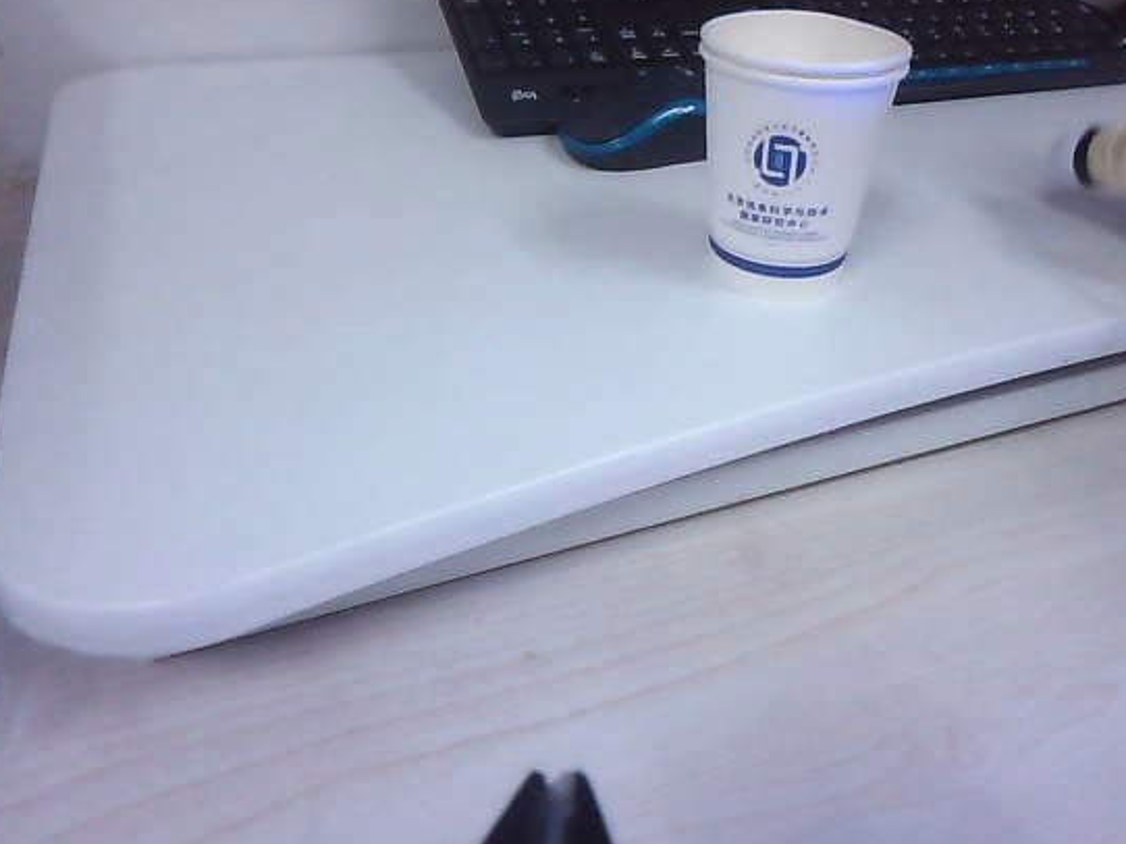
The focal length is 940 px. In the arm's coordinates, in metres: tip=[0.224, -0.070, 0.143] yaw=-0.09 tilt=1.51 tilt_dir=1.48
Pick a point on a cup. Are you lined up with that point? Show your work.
Cup: at (800, 152)
Where the gripper would land if lowered vertically: below the picture
Error right in the picture ≈ 0.057 m
Error up in the picture ≈ 0.259 m
Picture right, in the arm's axes = (cos(yaw), sin(yaw)) = (cos(-0.09), sin(-0.09)) = (0.996, -0.090)
Picture up, in the arm's axes = (-sin(yaw), cos(yaw)) = (0.090, 0.996)
Move = error right × picture right + error up × picture up = 0.057 × (0.996, -0.090) + 0.259 × (0.090, 0.996) = (0.080, 0.253) m
Goal = tip + move = (0.224, -0.070) + (0.080, 0.253) = (0.304, 0.183) m
Length of the move = √(0.080² + 0.253²) = 0.265 m
Lined up (within 0.02 m)? 0.265 ≥ 0.02, so no
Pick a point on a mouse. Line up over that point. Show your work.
Mouse: at (632, 127)
Where the gripper would land if lowered vertically: below the picture
Error right in the picture ≈ -0.004 m
Error up in the picture ≈ 0.402 m
Picture right, in the arm's axes = (cos(yaw), sin(yaw)) = (cos(-0.09), sin(-0.09)) = (0.996, -0.090)
Picture up, in the arm's axes = (-sin(yaw), cos(yaw)) = (0.090, 0.996)
Move = error right × picture right + error up × picture up = -0.004 × (0.996, -0.090) + 0.402 × (0.090, 0.996) = (0.032, 0.401) m
Goal = tip + move = (0.224, -0.070) + (0.032, 0.401) = (0.256, 0.331) m
Length of the move = √(0.032² + 0.401²) = 0.402 m
Lined up before moving (within 0.02 m)? 0.402 ≥ 0.02, so no
